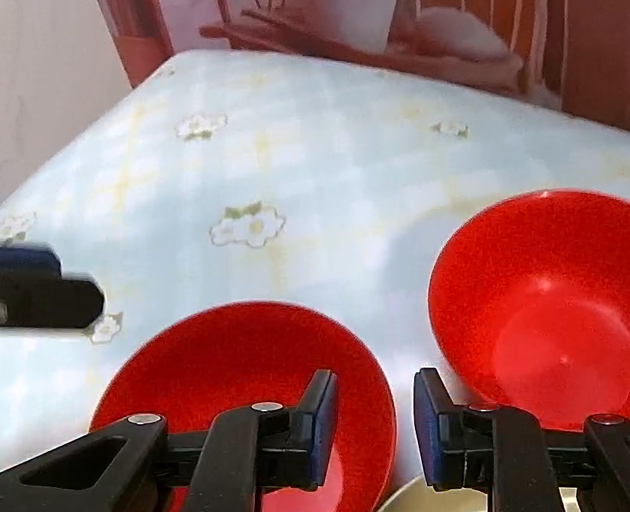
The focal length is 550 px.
- Point <509, 252> — depth (m)?
- Roughly 0.243 m
- What distance separates point <372, 294> from the camera (m)?
- Roughly 0.287 m
- Guess how far point <604, 266> is from the lens. Answer in m.
- Roughly 0.234 m
